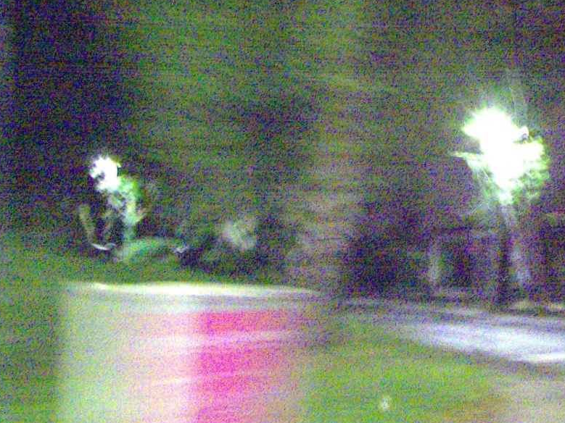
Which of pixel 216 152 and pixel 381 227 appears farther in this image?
pixel 381 227

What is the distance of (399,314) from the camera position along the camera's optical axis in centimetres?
2038

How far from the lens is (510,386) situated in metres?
8.02

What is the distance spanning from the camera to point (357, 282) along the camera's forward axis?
33.4 metres

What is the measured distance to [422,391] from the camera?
20.5 feet

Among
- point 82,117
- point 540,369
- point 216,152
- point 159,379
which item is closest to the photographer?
point 159,379

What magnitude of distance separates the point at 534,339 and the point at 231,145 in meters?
10.3

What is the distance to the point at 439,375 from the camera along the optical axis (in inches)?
274

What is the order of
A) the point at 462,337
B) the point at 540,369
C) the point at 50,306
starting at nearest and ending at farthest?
the point at 50,306 < the point at 540,369 < the point at 462,337

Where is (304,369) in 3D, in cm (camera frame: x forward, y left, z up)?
(662, -22, -141)

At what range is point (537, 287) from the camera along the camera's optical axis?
79.9 feet

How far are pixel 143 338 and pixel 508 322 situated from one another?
1702 centimetres

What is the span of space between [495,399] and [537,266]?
18758mm

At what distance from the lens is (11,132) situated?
39.6 ft

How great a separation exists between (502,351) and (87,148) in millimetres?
7969

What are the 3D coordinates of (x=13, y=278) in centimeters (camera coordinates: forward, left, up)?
(732, 251, -64)

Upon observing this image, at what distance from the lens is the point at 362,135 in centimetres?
699

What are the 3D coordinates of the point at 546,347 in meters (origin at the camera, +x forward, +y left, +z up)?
(13.17, -5.10, -2.50)

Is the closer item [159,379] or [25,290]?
[159,379]

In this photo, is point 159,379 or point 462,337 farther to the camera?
point 462,337

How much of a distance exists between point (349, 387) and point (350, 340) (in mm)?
2275

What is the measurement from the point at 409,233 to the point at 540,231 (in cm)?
945

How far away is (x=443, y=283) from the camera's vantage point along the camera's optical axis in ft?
111
